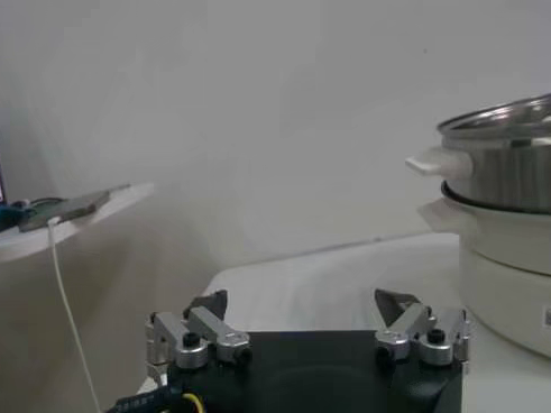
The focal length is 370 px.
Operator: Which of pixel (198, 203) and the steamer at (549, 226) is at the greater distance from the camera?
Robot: Pixel (198, 203).
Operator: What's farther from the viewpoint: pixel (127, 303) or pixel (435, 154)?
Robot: Pixel (127, 303).
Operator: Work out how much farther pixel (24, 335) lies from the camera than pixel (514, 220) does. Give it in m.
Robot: 0.588 m.
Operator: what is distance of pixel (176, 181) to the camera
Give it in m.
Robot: 0.749 m.
